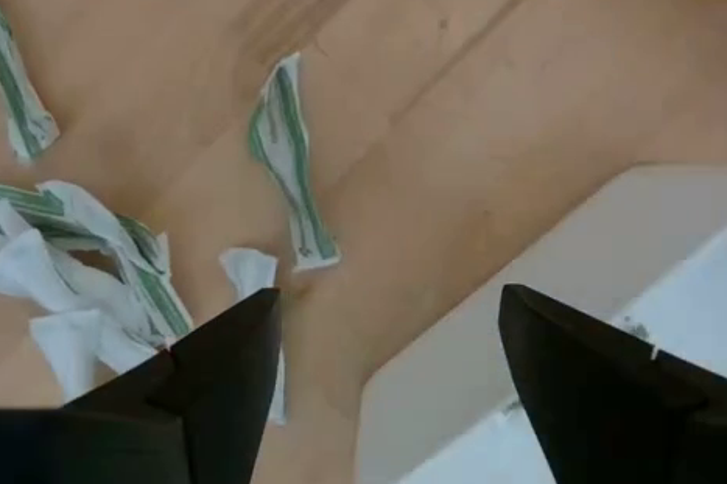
The TCP must translate sideways to align with the white tray near [649, 294], by 8 cm to the right.
Counting only the direction the gripper points, the white tray near [649, 294] is ahead of the jaw tips by 3 cm.
